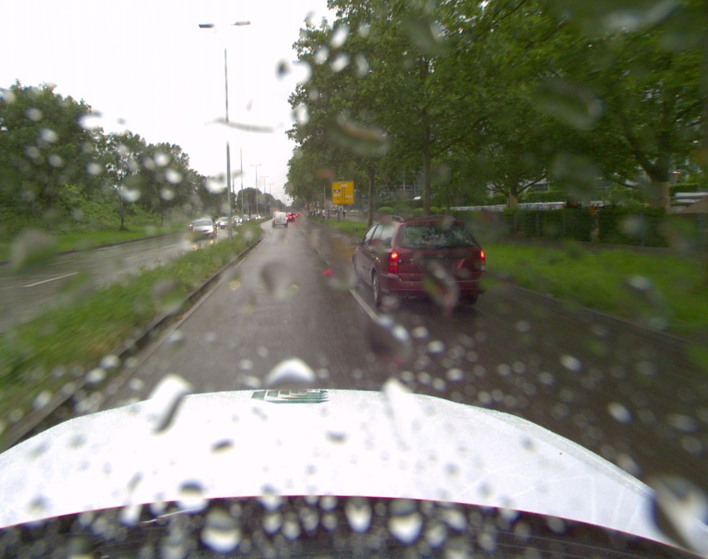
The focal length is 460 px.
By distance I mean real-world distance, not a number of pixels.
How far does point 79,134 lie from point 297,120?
16.8m

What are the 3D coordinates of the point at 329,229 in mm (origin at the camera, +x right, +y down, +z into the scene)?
(-3171, -5884, 55025)

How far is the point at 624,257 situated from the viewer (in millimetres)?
12971

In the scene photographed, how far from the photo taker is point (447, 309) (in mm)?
6933

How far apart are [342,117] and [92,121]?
72.6ft

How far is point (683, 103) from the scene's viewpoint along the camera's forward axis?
58.7 ft

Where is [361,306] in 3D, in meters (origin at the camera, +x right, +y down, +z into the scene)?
(0.05, 0.40, 7.57)

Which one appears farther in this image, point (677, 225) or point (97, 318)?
point (677, 225)

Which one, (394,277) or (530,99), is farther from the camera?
(530,99)

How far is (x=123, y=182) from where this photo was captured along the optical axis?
42.1 metres

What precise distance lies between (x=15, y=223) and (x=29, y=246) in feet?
33.6

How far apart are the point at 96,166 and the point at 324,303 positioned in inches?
1180

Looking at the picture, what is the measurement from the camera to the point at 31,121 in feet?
87.9

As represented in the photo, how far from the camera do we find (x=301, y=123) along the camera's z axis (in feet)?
106

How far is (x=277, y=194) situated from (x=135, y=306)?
1964 inches

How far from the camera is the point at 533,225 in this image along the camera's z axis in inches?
1090

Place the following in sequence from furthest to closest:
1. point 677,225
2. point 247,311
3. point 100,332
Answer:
point 677,225, point 247,311, point 100,332

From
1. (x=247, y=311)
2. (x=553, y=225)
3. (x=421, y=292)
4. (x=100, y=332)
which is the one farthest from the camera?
(x=553, y=225)

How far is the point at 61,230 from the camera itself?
1413 inches

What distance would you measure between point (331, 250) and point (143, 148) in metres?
24.1

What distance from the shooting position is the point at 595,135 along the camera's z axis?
2130 cm

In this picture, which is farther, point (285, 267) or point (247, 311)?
point (285, 267)

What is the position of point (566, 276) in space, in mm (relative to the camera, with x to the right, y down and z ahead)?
(3768, -116, 9224)
